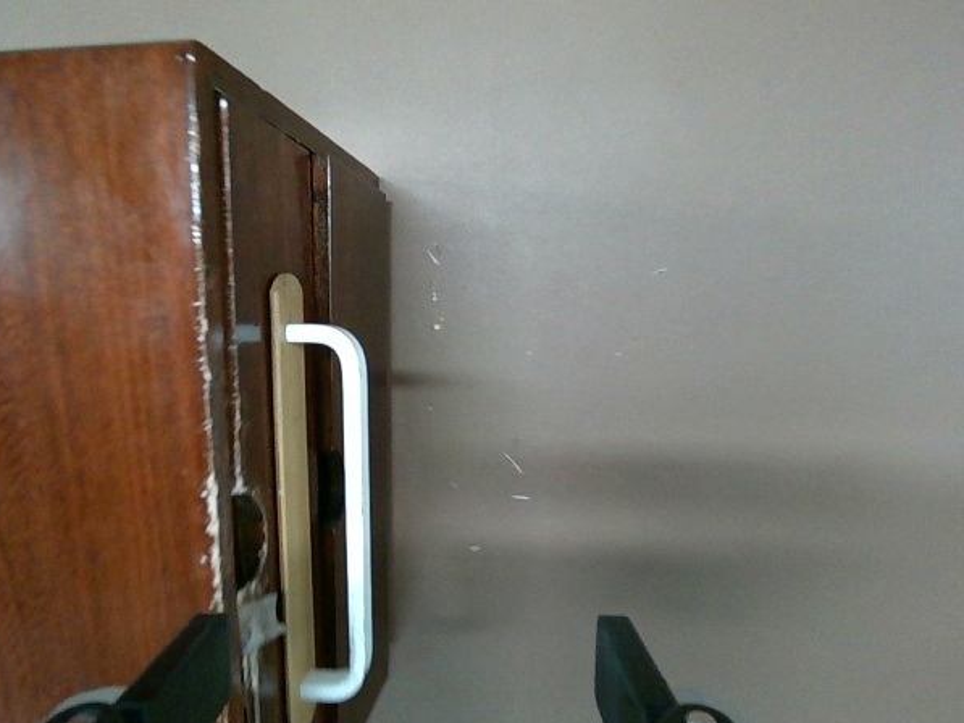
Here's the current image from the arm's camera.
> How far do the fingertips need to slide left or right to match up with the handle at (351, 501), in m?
left: 0.031
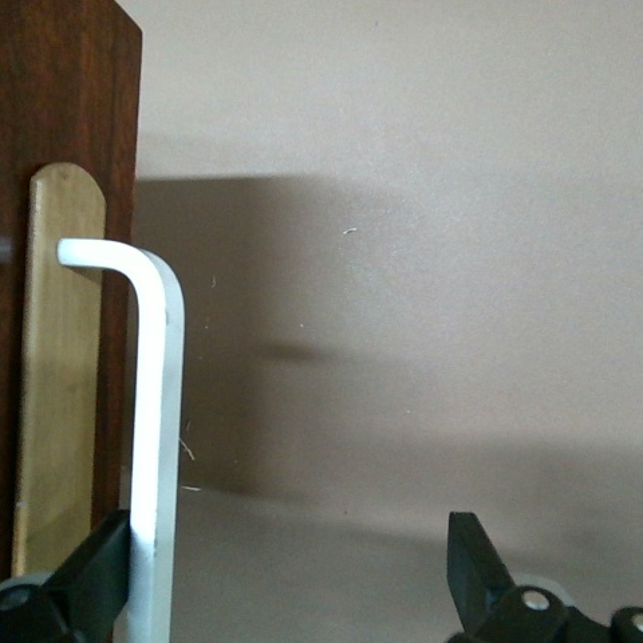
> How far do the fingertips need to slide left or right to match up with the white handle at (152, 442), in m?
left: 0.037
